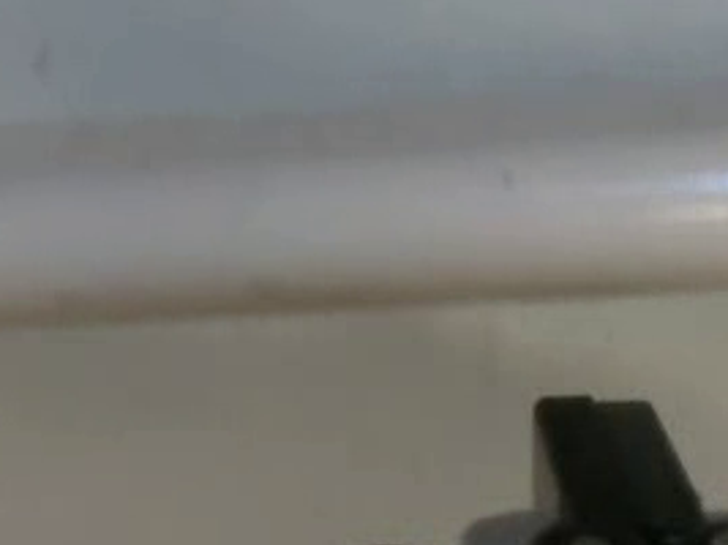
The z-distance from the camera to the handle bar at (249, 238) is 6 inches.
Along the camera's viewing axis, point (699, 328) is 11 inches out.
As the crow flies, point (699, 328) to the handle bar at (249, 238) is 6 inches.
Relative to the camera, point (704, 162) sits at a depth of 6 inches.
